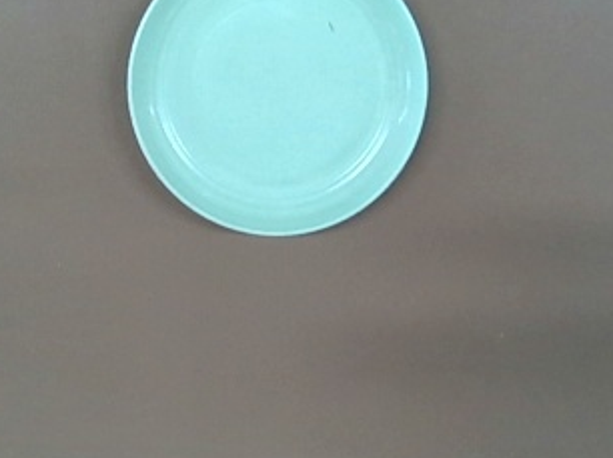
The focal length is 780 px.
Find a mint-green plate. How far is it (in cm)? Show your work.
Pixel: (275, 71)
Edges: (129, 85), (427, 85)
Span in pixels = 427 − 129 = 298 px
Real span ≈ 19.8 cm
Distance = focal length × real span / span in pixels = 780 × 19.8 / 298 = 51.8 cm
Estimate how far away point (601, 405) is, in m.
0.589
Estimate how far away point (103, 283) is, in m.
0.569
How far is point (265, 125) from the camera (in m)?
0.540
